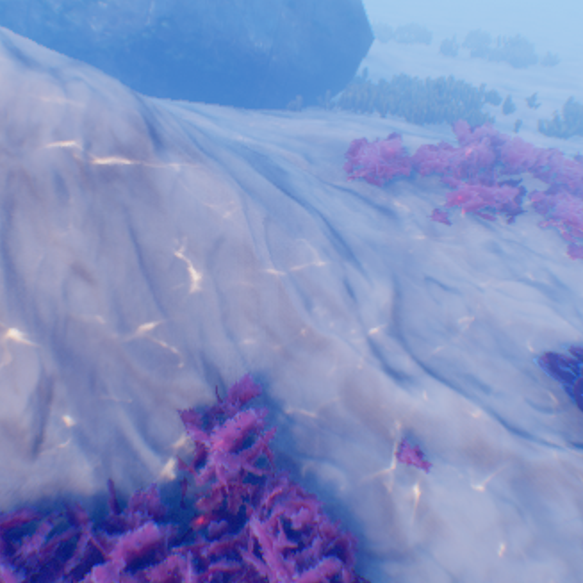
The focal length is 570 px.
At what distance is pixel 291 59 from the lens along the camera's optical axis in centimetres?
1594

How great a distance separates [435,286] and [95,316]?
18.3 feet

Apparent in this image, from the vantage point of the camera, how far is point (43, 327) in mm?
5972

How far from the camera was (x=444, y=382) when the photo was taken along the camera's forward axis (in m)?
8.07

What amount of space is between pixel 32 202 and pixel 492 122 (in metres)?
15.7

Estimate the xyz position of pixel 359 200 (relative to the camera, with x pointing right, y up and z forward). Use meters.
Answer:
(1.23, 1.76, 10.65)

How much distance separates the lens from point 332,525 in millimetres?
6052

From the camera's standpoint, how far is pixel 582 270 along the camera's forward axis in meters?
10.9

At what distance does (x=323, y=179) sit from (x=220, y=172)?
12.2 feet

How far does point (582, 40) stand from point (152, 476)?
40576 millimetres

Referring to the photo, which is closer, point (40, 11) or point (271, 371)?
point (271, 371)

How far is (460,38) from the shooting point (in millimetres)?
33627

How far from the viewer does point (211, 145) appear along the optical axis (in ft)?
26.4

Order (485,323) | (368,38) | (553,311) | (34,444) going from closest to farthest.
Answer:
(34,444), (485,323), (553,311), (368,38)

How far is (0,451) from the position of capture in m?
5.81

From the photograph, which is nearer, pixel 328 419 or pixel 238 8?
pixel 328 419

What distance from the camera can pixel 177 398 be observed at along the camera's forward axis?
670 cm

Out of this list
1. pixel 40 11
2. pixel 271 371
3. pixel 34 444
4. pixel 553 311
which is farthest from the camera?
pixel 40 11

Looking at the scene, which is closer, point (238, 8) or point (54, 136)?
point (54, 136)

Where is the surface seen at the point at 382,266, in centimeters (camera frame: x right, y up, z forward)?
(142, 46, 932)

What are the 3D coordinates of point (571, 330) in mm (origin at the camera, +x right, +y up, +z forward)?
(4399, -533, 9640)

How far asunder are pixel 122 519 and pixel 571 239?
9.08 metres

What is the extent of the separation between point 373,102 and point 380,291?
34.8 ft
